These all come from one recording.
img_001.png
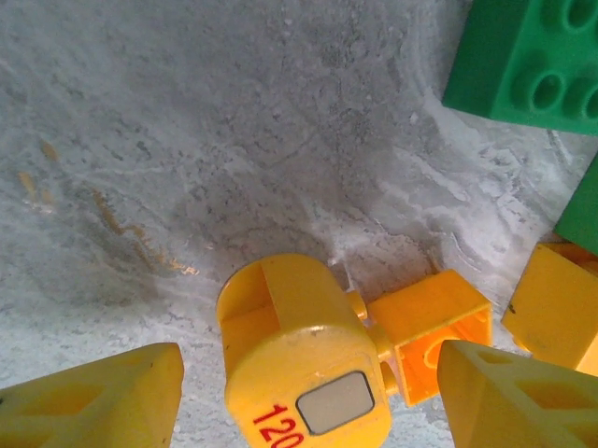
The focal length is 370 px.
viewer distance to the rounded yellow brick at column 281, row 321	8cm
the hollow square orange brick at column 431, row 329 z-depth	10cm
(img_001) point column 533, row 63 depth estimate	8cm
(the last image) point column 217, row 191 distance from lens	9cm
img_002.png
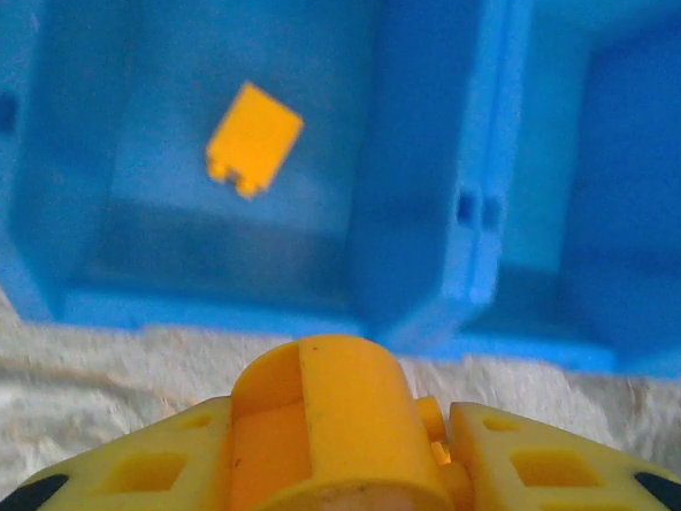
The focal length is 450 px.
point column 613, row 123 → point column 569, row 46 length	6cm
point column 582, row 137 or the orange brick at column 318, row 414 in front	The orange brick at column 318, row 414
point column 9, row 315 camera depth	22cm
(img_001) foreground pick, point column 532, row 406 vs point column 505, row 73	Point column 532, row 406
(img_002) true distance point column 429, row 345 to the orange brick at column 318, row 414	14cm
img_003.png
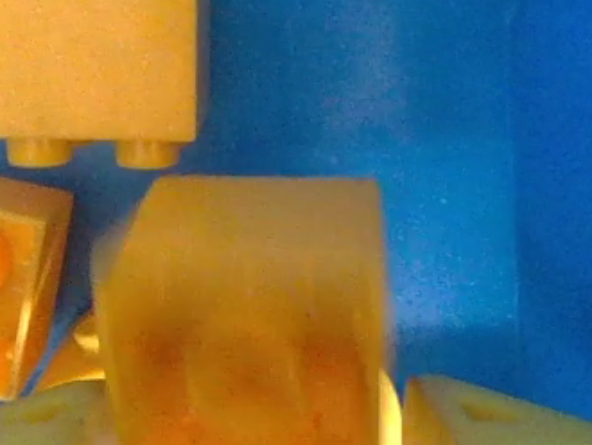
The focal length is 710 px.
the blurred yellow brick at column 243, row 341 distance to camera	8cm
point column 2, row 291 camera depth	12cm
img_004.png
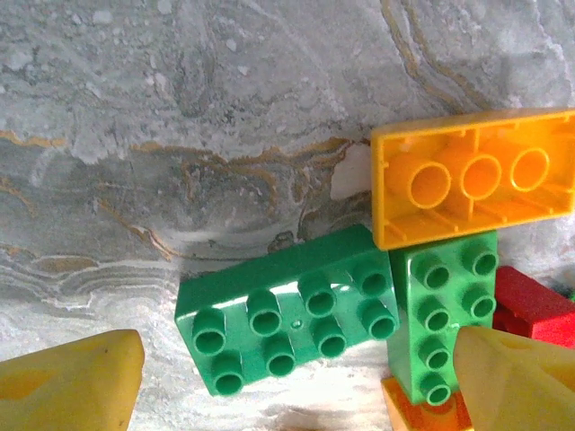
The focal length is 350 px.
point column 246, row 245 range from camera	11cm
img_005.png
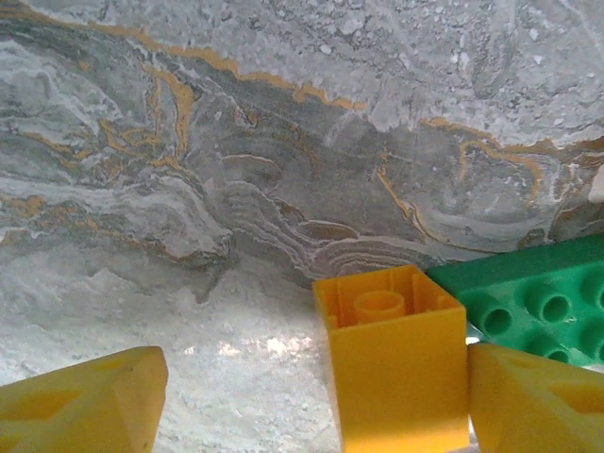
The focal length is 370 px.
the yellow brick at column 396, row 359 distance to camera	8cm
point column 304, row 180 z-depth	10cm
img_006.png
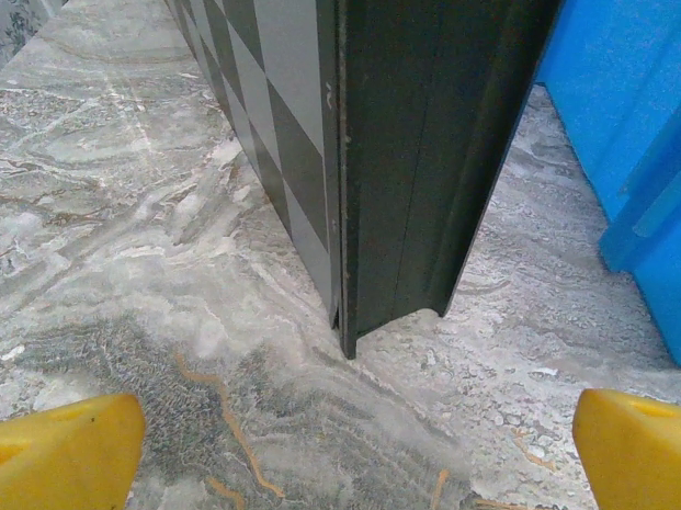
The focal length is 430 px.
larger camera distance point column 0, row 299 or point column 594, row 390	Point column 0, row 299
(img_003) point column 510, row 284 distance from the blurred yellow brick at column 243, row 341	7cm
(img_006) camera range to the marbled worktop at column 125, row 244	19cm
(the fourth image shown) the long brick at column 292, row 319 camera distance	10cm
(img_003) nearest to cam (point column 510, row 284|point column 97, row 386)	Point column 97, row 386
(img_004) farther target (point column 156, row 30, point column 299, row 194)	Point column 299, row 194
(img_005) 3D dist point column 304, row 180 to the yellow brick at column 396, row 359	5cm
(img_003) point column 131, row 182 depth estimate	13cm
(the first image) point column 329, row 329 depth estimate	8cm
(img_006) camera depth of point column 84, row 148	23cm
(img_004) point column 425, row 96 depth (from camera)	11cm
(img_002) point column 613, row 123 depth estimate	28cm
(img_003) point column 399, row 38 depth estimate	12cm
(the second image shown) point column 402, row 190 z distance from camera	20cm
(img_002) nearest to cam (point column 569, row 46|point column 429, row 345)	Point column 429, row 345
